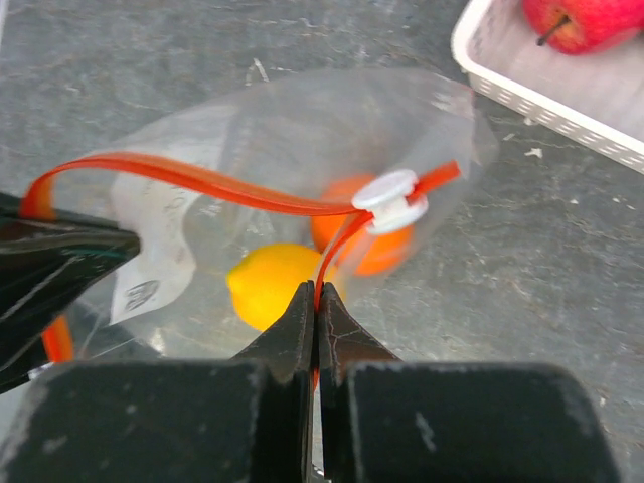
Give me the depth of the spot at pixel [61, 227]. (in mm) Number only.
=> 146
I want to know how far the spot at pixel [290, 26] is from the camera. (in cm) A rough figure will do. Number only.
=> 35
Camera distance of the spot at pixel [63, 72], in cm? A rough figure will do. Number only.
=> 45
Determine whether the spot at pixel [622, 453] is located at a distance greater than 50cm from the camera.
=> No.
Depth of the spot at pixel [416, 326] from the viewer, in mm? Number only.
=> 341
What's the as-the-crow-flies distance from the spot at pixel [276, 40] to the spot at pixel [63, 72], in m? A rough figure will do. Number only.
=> 0.27
